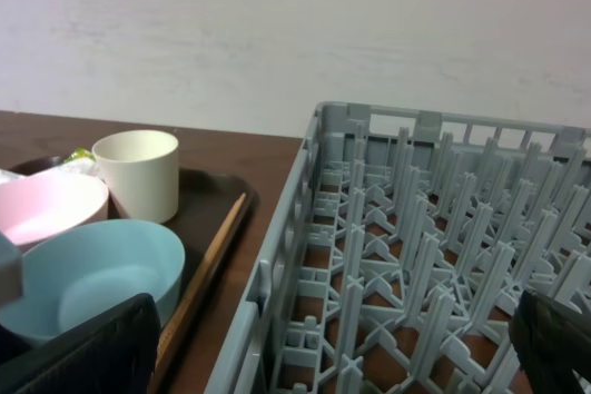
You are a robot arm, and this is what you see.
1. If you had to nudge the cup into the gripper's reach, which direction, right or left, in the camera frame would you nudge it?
right
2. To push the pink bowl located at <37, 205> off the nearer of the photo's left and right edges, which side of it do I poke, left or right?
right
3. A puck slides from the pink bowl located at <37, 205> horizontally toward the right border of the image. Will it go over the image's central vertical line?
yes
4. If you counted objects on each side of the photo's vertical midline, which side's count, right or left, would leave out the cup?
right
